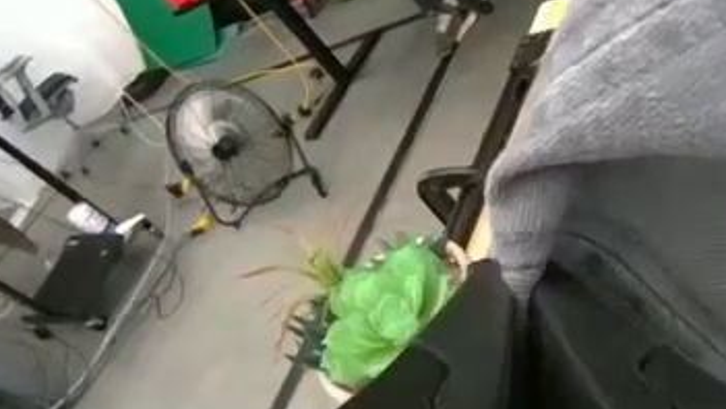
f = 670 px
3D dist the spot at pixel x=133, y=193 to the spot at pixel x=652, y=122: 4.217m
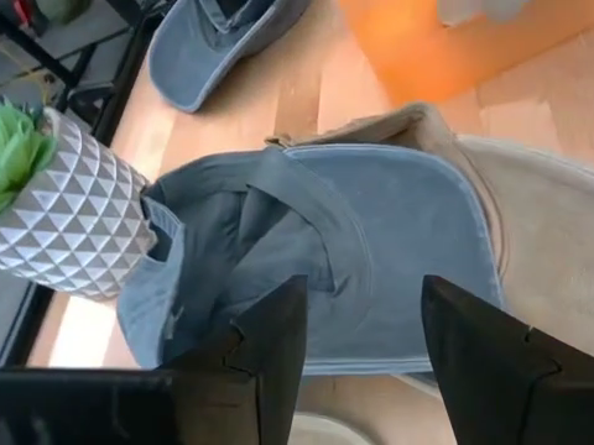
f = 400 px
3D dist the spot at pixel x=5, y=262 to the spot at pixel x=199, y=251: 0.150m
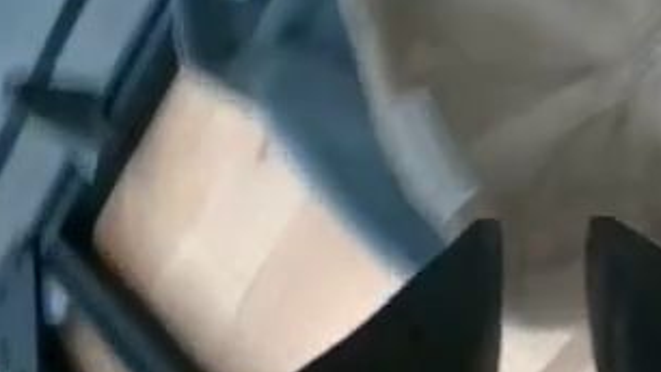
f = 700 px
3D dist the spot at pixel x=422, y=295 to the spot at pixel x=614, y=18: 0.164m
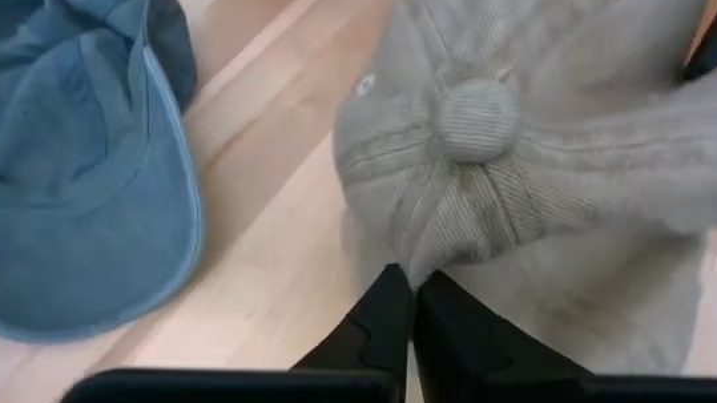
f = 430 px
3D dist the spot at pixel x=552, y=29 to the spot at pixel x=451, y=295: 0.080m
